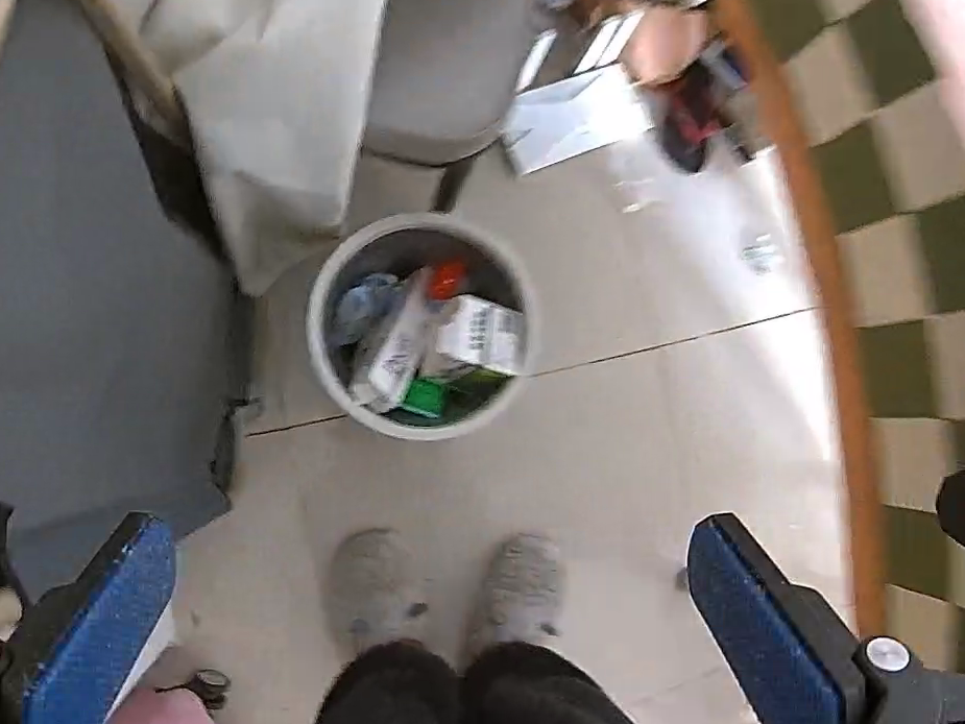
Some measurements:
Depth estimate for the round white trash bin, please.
Depth: 697 mm.
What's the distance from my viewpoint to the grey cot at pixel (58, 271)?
Maybe 359 mm.
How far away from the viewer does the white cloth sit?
The camera is 439 mm from the white cloth.
